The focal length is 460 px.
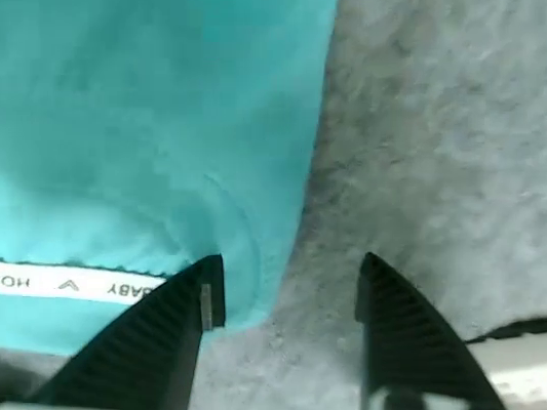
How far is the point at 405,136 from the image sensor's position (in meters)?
0.139

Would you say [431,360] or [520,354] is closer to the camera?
[431,360]

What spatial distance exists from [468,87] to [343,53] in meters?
0.039

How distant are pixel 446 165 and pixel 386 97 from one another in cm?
3.2

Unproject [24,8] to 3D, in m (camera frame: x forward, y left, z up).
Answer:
(0.101, 0.056, 0.044)

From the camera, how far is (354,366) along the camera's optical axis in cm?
18.6

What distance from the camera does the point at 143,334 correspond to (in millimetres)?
98

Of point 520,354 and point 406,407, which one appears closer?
point 406,407

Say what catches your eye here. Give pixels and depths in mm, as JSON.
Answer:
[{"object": "teal shirt", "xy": [119, 98], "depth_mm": 114}]

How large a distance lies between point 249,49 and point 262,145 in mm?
25

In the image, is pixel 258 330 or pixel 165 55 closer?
pixel 165 55

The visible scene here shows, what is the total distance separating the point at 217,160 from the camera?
4.87 inches

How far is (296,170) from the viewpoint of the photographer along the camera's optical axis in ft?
0.426

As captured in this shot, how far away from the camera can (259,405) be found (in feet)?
0.622

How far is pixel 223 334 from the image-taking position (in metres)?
0.156

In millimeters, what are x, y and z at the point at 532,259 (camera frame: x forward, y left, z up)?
(172, -92, -20)

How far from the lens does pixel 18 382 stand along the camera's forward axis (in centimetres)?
16.4
